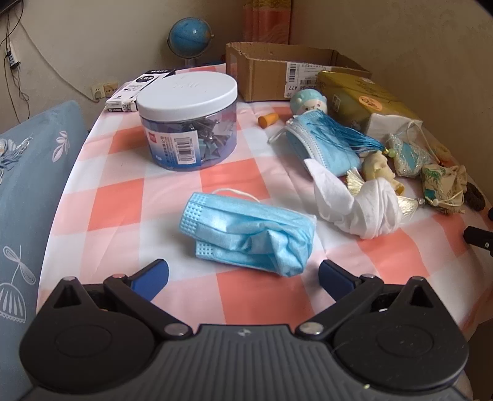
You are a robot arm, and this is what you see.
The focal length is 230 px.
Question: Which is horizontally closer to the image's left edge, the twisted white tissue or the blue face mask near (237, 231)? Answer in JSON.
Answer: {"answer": "the blue face mask"}

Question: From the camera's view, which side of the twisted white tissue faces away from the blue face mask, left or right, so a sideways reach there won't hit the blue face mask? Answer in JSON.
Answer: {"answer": "right"}

